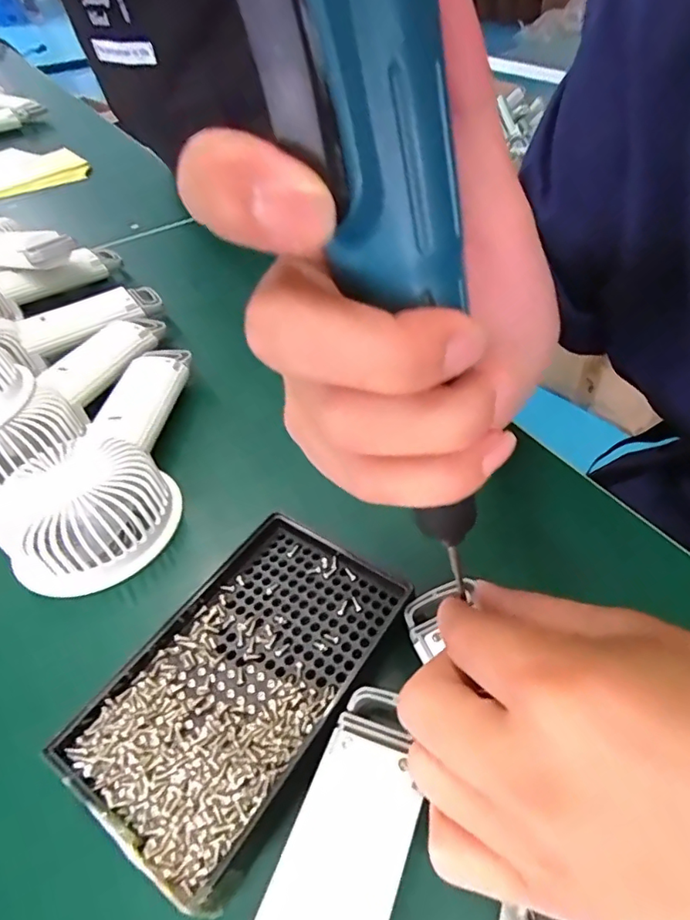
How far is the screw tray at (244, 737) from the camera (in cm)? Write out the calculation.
Edge pixels: (313, 532), (121, 851)
Real size ≈ 16.7 cm
Apparent size = √((313 - 121)² + (851 - 532)²) = 372 px
Focal length ≈ 520 px
Depth = focal length × real size / apparent size = 520 × 16.7 / 372 = 23.3 cm
